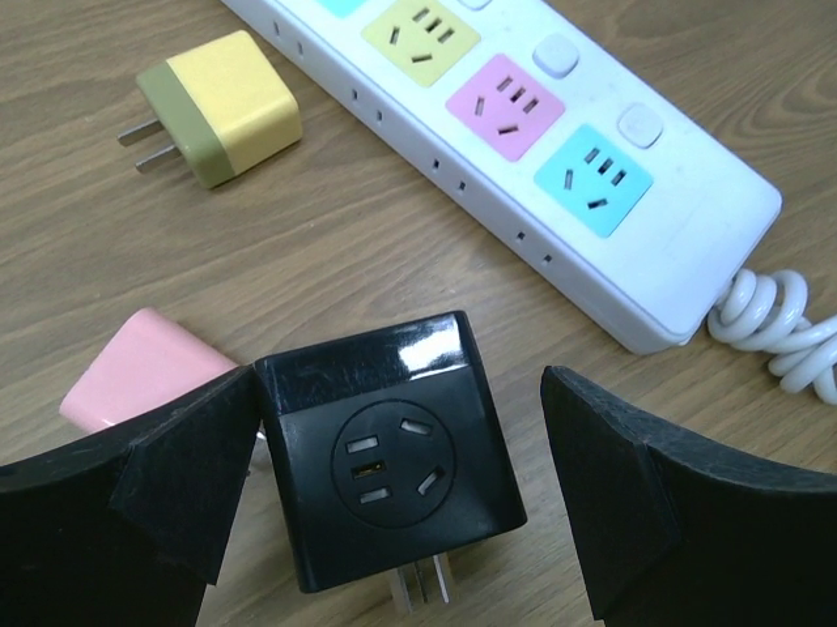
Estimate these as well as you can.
If the glossy black cube-shaped plug adapter located at <386, 457> were pushed directly away from the yellow-and-olive two-pin plug, would it move to the left or right in the image?
right
In 'from the camera, the yellow-and-olive two-pin plug is on the ___ of the glossy black cube-shaped plug adapter located at <386, 457>', which option is correct, right or left?
left
Pulling a blind down over this picture from the top, which disappears first: the glossy black cube-shaped plug adapter located at <386, 457> or the yellow-and-olive two-pin plug?
the yellow-and-olive two-pin plug
If this image were displayed normally, would the pink plastic adapter located at <137, 379> show up on the right or left half?
left
Suppose a camera move to centre the pink plastic adapter located at <137, 379> is too large. Which side of centre will the pink plastic adapter located at <137, 379> end up on, right or left?
right
